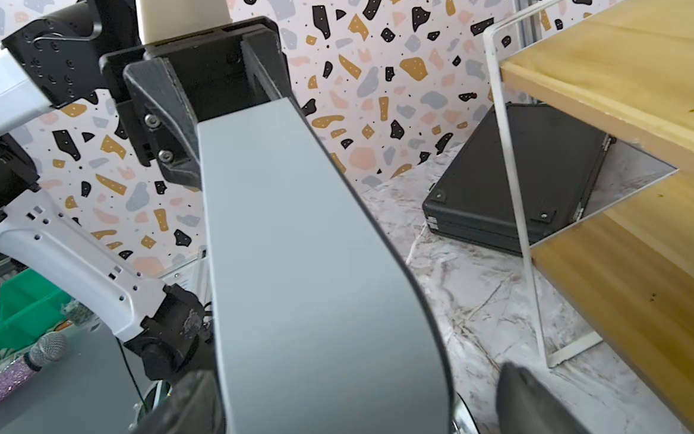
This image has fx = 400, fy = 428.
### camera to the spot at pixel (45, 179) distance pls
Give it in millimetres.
749

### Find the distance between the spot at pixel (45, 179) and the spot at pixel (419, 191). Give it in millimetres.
694

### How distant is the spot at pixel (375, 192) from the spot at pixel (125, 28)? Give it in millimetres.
582

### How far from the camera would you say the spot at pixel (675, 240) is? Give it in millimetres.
317

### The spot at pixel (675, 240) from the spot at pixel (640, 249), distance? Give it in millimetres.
27

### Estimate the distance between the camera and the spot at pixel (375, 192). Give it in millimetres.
810

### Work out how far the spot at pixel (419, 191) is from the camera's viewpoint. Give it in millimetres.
757

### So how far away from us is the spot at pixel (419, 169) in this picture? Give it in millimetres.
806

